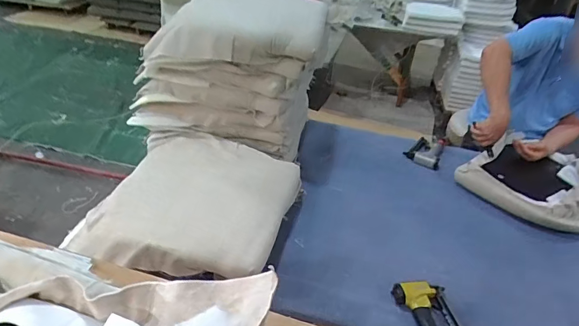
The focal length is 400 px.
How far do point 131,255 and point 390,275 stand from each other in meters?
0.708

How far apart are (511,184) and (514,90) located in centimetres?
36.2

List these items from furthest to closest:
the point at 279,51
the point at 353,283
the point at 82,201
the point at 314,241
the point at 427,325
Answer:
1. the point at 82,201
2. the point at 279,51
3. the point at 314,241
4. the point at 353,283
5. the point at 427,325

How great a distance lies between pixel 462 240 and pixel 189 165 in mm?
891

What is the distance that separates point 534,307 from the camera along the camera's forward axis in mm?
1094

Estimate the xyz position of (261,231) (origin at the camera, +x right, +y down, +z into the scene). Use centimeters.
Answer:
(-8.0, 19.4, 113.6)

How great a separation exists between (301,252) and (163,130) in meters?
0.690

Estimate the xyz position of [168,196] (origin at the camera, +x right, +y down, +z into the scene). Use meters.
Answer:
(-0.342, 0.095, 1.126)

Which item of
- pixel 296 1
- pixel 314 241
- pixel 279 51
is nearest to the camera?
pixel 314 241

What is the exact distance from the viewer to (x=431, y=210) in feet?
4.479

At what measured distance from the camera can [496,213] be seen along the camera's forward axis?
137.6 centimetres

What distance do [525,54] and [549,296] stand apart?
0.863 meters

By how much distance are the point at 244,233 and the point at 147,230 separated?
25.9 centimetres

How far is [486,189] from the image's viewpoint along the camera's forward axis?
4.706ft

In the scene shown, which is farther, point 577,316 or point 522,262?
point 522,262

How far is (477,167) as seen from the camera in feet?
4.964

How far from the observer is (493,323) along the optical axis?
1042mm

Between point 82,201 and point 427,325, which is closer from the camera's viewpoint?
point 427,325

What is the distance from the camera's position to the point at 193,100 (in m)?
1.407

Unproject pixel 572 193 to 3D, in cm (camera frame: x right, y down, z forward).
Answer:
(95.6, 10.5, 135.1)

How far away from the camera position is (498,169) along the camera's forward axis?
1.528 m

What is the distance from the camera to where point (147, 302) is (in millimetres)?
565

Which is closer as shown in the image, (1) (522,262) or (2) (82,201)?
(1) (522,262)
